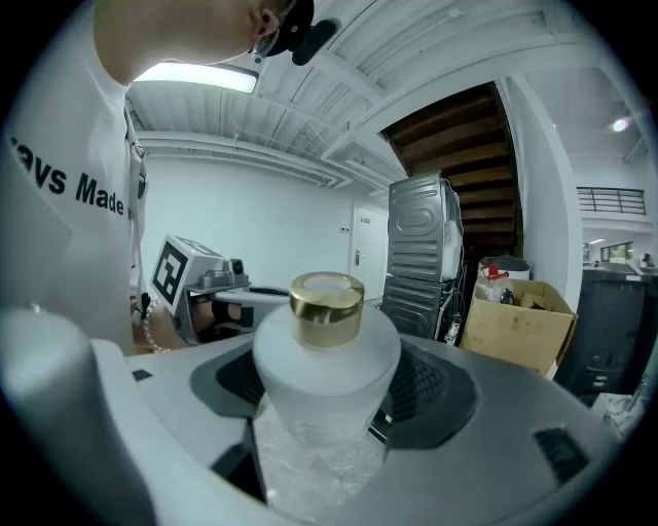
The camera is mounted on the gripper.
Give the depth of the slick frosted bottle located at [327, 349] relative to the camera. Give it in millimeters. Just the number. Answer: 57
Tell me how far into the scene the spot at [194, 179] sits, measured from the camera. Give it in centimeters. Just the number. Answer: 150.3
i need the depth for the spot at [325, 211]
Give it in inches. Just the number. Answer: 103.7
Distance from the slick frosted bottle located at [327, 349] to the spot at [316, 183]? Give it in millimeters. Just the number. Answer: 2789
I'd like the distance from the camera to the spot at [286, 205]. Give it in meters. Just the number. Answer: 2.246
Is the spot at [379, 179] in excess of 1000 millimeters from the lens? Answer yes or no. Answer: yes
